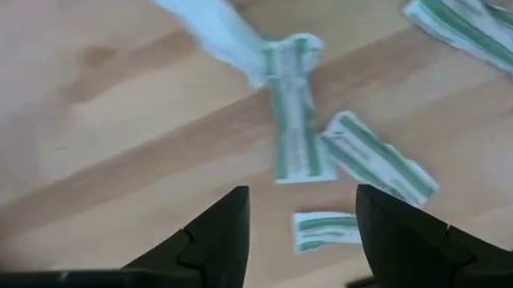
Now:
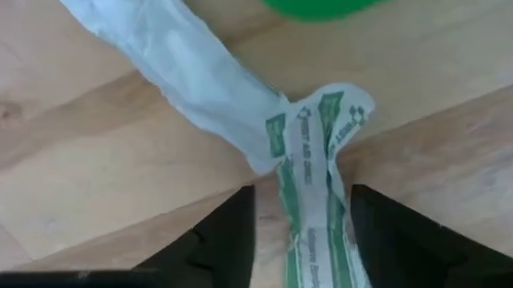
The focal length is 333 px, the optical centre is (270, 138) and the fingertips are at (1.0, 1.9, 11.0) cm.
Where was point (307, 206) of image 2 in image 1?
[287, 108]
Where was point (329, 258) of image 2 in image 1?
[305, 149]
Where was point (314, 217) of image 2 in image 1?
[294, 120]
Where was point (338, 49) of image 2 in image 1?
[300, 12]
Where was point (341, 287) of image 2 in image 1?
[311, 168]
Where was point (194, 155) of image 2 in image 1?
[216, 79]
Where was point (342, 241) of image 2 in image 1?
[311, 137]
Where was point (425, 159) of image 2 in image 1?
[353, 79]
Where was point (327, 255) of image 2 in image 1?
[303, 147]
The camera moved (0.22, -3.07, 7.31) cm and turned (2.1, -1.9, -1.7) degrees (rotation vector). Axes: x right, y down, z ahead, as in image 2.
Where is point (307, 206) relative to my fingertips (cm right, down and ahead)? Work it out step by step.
In image 1: (287, 108)
Lens distortion: small
With the camera's turn undone = (287, 108) rotated by (-2.1, 1.9, 1.7) degrees = (299, 121)
Shift in y = 121 - 206 = -85 px
Pixels from centre = 121 - 138 = -17 px
Depth = (focal length * move down - pixels from centre * move ahead) / shift = (333 * (-3.07) - (-17) * 7.31) / (-85) = (-1022.31 - (-124.27)) / (-85) = -898.04 / (-85) = 10.6 cm
Right of the camera = (x - centre x) * depth / focal length = (307 - 270) * 10.6 / 333 = 1.2 cm
Down from the camera = (y - centre y) * depth / focal length = (206 - 138) * 10.6 / 333 = 2.2 cm
Offset = (right, down, depth) - fingertips = (1.2, 2.2, 10.6) - (1.0, 1.9, 11.0) = (0.2, 0.3, -0.4) cm
Would closing now pinch that exact spot? yes
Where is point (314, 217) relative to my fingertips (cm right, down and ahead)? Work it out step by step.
In image 1: (294, 120)
Lens distortion: small
With the camera's turn undone = (294, 120) rotated by (-2.1, 1.9, 1.7) degrees = (305, 133)
Shift in y = 133 - 217 = -84 px
Pixels from centre = 133 - 138 = -5 px
Depth = (focal length * move down - pixels from centre * move ahead) / shift = (333 * (-3.07) - (-5) * 7.31) / (-84) = (-1022.31 - (-36.55)) / (-84) = -985.76 / (-84) = 11.7 cm
Right of the camera = (x - centre x) * depth / focal length = (314 - 270) * 11.7 / 333 = 1.5 cm
Down from the camera = (y - centre y) * depth / focal length = (217 - 138) * 11.7 / 333 = 2.8 cm
Offset = (right, down, depth) - fingertips = (1.5, 2.8, 11.7) - (1.0, 1.9, 11.0) = (0.5, 0.9, 0.7) cm
Would closing now pinch that exact spot? maybe
